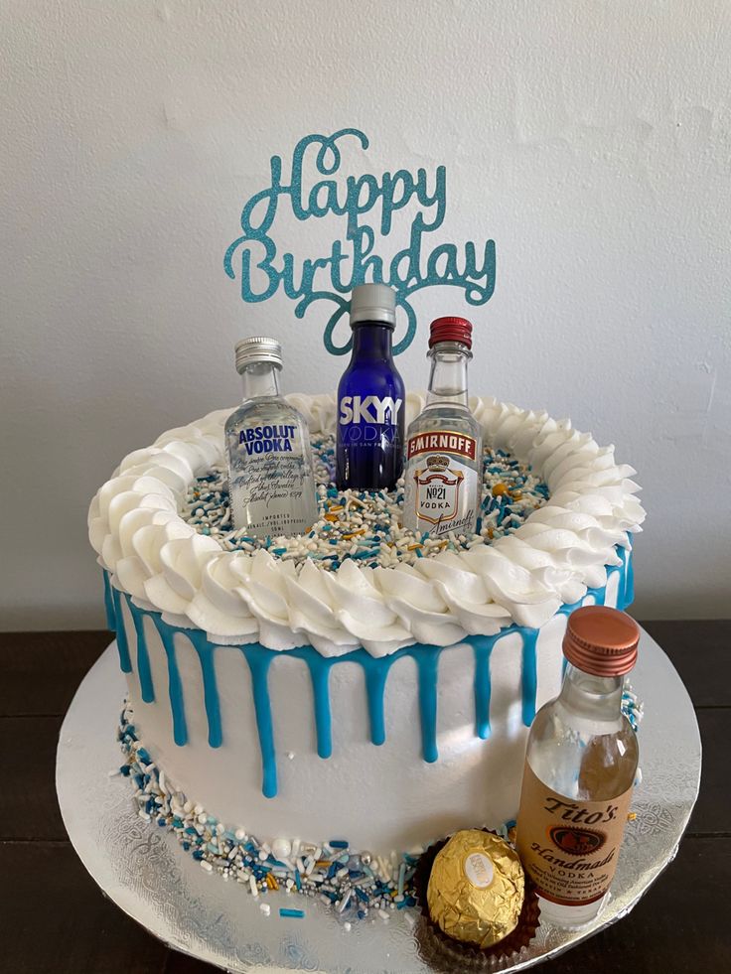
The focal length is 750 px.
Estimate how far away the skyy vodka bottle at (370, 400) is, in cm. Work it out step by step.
Opposite edges: (370, 283), (369, 491)
Actual span ≈ 9.5 cm
Span in pixels = √((370 - 369)² + (491 - 283)²) = 208 px
Distance from the camera = focal length × actual span / span in pixels = 750 × 9.5 / 208 = 34.3 cm
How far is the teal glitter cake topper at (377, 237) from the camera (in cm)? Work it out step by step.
Opposite edges: (223, 256), (497, 256)
Actual span ≈ 15.2 cm
Span in pixels = 497 - 223 = 274 px
Distance from the camera = focal length × actual span / span in pixels = 750 × 15.2 / 274 = 41.6 cm
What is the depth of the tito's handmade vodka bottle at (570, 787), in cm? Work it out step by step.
Opposite edges: (604, 607), (562, 926)
Actual span ≈ 10.6 cm
Span in pixels = √((604 - 562)² + (926 - 607)²) = 322 px
Distance from the camera = focal length × actual span / span in pixels = 750 × 10.6 / 322 = 24.7 cm
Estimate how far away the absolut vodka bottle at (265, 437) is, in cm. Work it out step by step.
Opposite edges: (254, 337), (278, 536)
Actual span ≈ 8.5 cm
Span in pixels = √((278 - 254)² + (536 - 337)²) = 200 px
Distance from the camera = focal length × actual span / span in pixels = 750 × 8.5 / 200 = 31.9 cm
